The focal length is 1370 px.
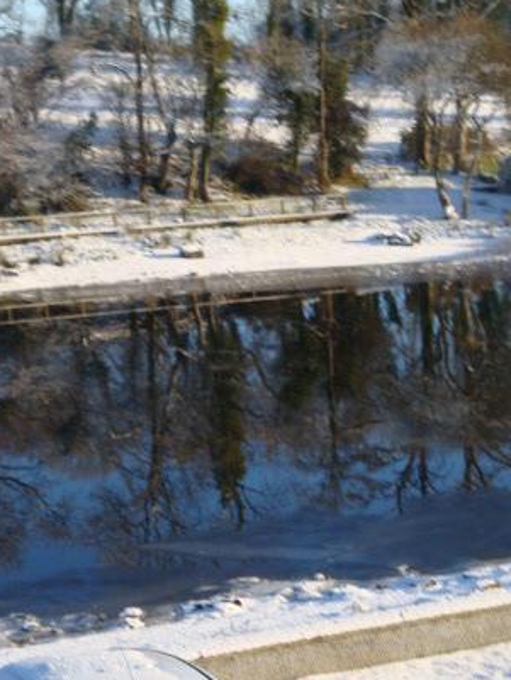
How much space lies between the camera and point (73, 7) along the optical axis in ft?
205

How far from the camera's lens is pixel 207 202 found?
48.3 meters

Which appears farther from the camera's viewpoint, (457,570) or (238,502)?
(238,502)

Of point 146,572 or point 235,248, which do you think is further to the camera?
point 235,248

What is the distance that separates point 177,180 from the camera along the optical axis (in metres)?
50.9

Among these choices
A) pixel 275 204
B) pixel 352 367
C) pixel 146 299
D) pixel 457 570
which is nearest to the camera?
pixel 457 570

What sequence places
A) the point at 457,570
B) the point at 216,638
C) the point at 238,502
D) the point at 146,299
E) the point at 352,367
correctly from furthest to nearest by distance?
the point at 146,299 → the point at 352,367 → the point at 238,502 → the point at 457,570 → the point at 216,638

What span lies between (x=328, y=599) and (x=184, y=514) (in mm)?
4460

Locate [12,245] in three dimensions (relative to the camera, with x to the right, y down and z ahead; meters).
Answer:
(-7.18, -2.81, 40.65)

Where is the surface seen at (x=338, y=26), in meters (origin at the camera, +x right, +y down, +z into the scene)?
(3.26, -12.32, 53.70)

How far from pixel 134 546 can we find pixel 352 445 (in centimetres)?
544

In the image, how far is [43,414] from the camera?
23.4 meters

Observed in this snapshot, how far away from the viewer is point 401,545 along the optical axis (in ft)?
50.8

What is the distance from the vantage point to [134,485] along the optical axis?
60.9ft

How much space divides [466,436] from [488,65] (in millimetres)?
26796

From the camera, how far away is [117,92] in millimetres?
50407

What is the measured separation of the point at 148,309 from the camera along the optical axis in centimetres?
3445

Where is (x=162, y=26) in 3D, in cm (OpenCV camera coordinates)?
(-353, -1186, 5176)

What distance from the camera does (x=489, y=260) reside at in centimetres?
4166

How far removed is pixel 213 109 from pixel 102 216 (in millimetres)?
8187

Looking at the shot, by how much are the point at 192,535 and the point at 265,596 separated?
9.11ft

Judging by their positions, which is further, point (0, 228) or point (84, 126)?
point (84, 126)

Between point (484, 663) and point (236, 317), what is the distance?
73.5 feet
